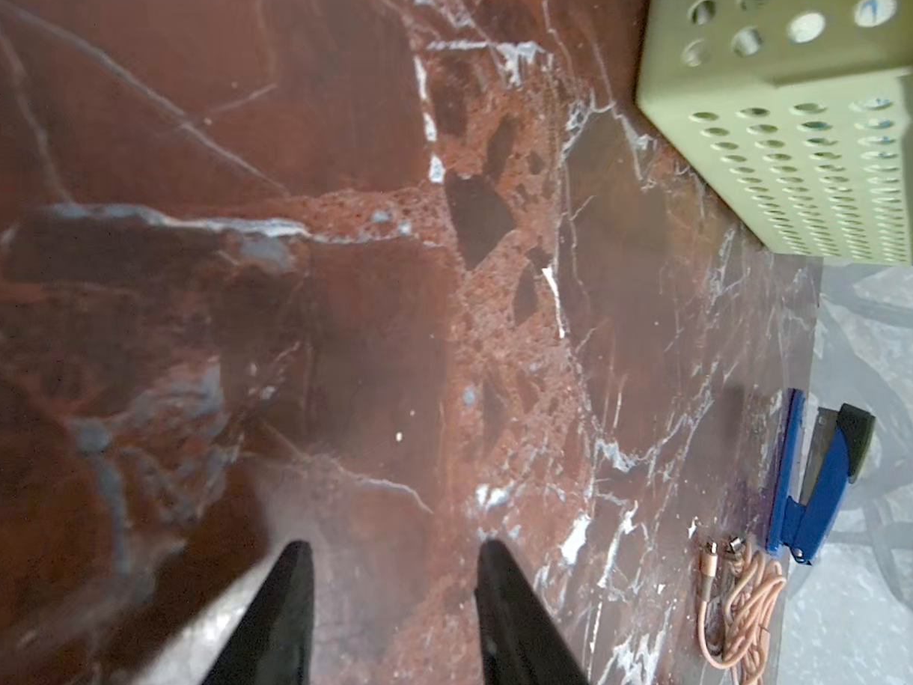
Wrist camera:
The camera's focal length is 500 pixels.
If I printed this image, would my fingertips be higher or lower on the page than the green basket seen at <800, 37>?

lower

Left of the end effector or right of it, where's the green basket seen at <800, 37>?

right

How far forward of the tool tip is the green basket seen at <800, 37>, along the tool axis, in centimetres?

11.7

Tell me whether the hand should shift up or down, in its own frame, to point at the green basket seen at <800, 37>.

up

